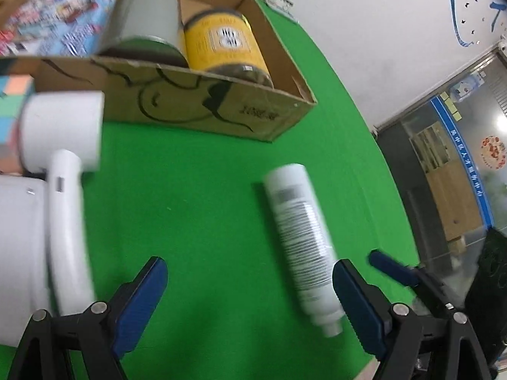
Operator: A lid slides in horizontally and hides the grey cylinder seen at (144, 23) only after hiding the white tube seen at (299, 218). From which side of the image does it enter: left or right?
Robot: Right
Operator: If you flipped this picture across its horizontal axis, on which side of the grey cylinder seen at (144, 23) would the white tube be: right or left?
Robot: Right
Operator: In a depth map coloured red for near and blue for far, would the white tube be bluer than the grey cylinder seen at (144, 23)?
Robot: Yes
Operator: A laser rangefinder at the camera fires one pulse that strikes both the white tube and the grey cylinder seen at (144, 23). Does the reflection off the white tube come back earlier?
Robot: No
